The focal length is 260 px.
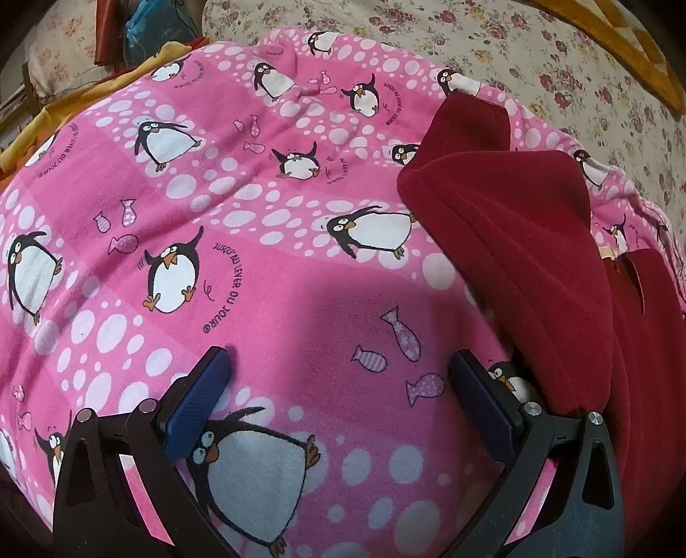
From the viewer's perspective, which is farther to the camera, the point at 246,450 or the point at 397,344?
the point at 397,344

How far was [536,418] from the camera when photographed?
57 mm

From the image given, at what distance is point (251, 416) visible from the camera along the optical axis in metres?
0.08

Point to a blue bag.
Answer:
[160, 28]

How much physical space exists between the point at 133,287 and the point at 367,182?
0.18 metres

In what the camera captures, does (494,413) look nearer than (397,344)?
Yes

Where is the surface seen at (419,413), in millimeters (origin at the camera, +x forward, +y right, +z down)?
(86, 30, 49)

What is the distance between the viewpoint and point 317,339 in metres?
0.10

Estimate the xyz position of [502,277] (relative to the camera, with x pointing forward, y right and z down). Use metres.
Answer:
(0.102, 0.073, -0.002)

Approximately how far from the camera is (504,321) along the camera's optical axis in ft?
0.33

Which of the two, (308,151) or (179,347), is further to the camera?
(308,151)

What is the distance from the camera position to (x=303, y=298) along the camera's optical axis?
0.12m

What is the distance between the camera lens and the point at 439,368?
99 mm

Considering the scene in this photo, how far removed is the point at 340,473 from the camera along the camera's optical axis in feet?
0.23

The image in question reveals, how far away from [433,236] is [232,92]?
0.733ft

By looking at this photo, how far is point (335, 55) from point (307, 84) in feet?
0.20

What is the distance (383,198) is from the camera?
17.9 cm

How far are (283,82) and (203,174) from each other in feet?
0.49
